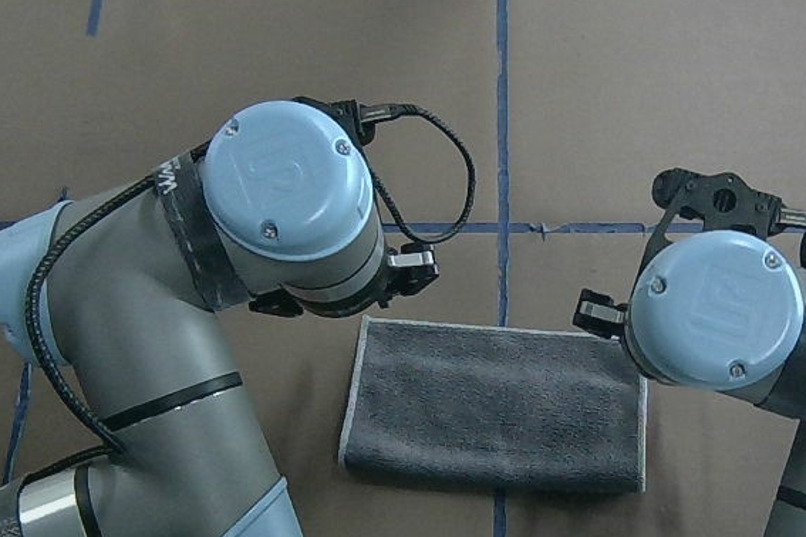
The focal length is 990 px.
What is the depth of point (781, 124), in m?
0.937
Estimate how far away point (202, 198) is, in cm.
48.9
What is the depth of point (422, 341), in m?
0.853
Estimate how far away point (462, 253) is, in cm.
88.8
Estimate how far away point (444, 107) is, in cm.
94.0
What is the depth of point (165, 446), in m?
0.487
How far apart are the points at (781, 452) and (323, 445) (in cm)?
38.0
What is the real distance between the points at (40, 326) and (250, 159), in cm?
13.2
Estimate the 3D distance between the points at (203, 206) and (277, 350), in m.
0.380
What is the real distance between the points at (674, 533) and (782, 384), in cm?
33.9
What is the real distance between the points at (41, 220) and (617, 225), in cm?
52.2
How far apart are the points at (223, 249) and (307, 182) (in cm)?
5.7
